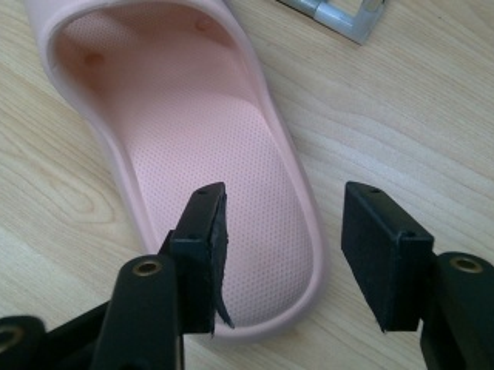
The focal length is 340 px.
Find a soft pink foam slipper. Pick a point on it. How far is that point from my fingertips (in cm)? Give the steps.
Where the fingertips would meet: at (283, 204), depth ≈ 11.2 cm
Soft pink foam slipper: at (152, 67), depth ≈ 18.7 cm
Forward = object depth - fingertip depth = 18.7 - 11.2 = 7.5 cm
Right of the fingertips ≈ -6.8 cm
Down from the fingertips ≈ -7.2 cm
Total distance = √(forward² + right² + down²) = √(7.5² + (-6.8)² + (-7.2)²) = 12.4 cm
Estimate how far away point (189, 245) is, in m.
0.073
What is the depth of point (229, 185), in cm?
15.7
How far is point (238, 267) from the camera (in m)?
0.147
